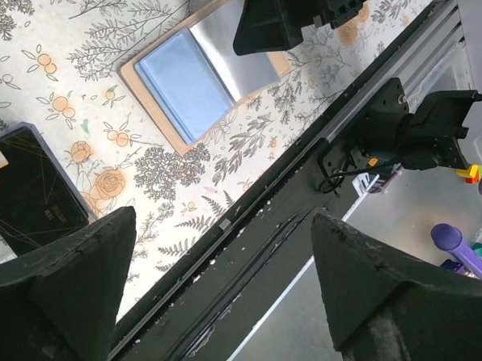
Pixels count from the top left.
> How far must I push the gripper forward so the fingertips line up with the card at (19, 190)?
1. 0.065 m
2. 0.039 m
1
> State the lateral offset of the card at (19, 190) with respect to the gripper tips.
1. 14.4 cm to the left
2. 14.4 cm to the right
1
